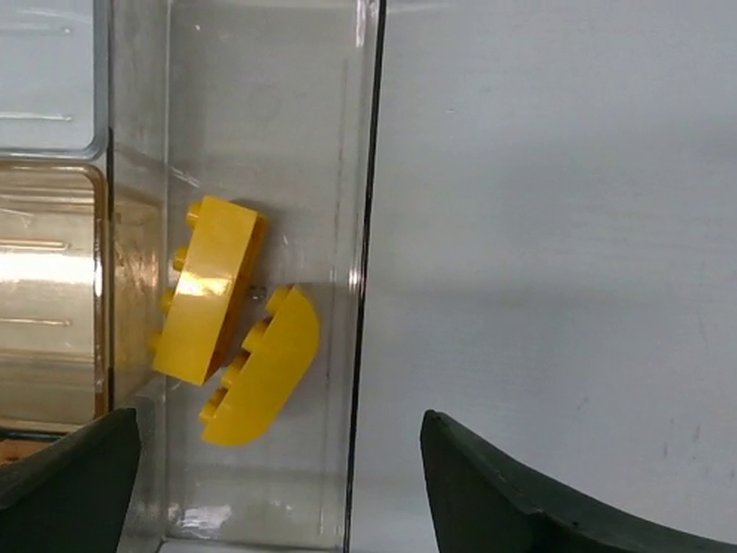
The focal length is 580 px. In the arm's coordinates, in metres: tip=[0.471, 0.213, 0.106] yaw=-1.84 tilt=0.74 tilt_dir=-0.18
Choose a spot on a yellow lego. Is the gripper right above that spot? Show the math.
Yellow lego: pixel (259, 383)
Where the gripper would land: (296, 386)
Gap right in the picture ≈ -0.013 m
Gap up in the picture ≈ 0.002 m
Picture right, in the arm's axes = (cos(yaw), sin(yaw)) = (cos(-1.84), sin(-1.84)) = (-0.266, -0.964)
Picture up, in the arm's axes = (-sin(yaw), cos(yaw)) = (0.964, -0.266)
Move = gap right × picture right + gap up × picture up = -0.013 × (-0.266, -0.964) + 0.002 × (0.964, -0.266) = (0.005, 0.012) m
Goal = tip + move = (0.471, 0.213) + (0.005, 0.012) = (0.476, 0.225) m
Distance to move = √(0.005² + 0.012²) = 0.013 m
Lined up (within 0.02 m)? 0.013 < 0.02, so yes
